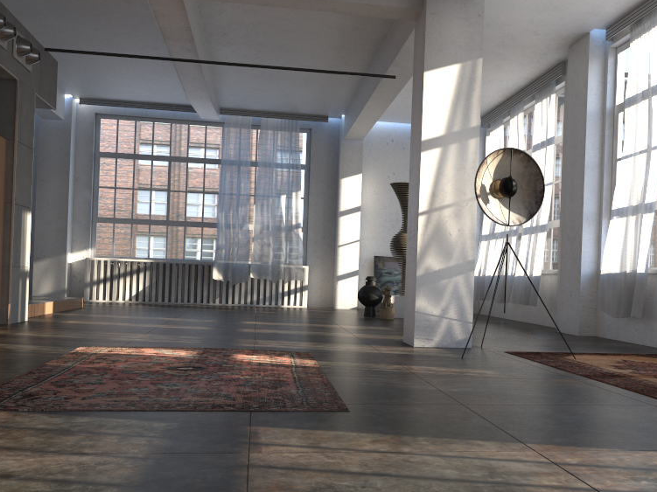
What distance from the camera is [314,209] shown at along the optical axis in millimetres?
16402

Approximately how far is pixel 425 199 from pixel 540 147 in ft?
17.9

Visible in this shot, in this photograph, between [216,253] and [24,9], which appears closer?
[24,9]

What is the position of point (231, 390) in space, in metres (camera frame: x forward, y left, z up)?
(4.34, 0.53, -0.80)

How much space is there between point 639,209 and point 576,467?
6.69 metres

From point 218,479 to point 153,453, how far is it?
43 cm

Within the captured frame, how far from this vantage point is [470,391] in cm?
451

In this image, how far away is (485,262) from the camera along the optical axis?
14428 millimetres

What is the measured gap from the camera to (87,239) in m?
16.0

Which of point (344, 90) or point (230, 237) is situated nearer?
point (344, 90)

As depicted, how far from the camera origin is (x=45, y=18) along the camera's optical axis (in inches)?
430

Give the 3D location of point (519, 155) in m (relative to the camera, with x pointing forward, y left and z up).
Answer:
(7.14, -1.78, 0.84)

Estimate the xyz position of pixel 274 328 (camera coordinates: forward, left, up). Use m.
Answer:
(9.57, 0.66, -1.01)

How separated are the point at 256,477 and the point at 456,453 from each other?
80cm

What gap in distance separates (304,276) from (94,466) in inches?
503

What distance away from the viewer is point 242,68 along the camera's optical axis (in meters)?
12.8

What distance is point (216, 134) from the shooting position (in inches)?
640

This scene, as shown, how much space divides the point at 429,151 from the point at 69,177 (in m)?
10.1

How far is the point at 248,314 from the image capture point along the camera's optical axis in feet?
41.7

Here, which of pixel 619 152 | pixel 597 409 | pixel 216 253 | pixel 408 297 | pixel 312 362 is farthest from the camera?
pixel 216 253

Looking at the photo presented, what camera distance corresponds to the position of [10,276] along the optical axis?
8.95 metres

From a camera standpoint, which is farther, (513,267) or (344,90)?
(344,90)

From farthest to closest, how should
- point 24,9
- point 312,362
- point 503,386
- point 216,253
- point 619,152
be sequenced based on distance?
point 216,253, point 24,9, point 619,152, point 312,362, point 503,386
